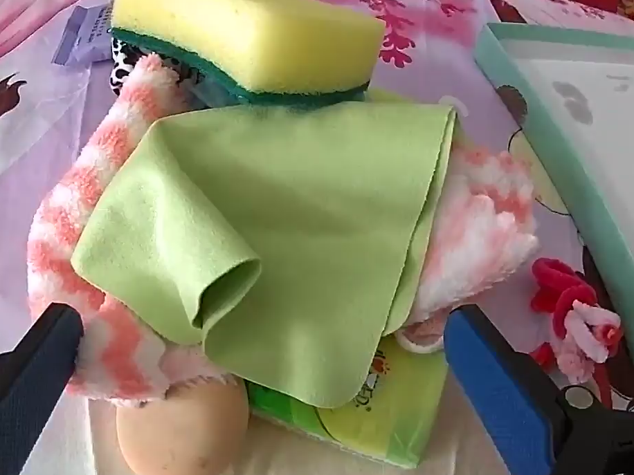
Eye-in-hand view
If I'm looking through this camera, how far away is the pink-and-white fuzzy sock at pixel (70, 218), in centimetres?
About 13.5 centimetres.

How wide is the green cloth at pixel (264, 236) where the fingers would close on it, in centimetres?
About 9.2 centimetres.

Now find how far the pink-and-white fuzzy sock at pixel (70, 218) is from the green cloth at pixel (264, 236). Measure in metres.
About 0.067 metres.

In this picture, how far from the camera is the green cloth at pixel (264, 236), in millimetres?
About 127 millimetres.

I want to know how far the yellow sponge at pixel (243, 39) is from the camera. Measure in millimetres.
About 119 millimetres.

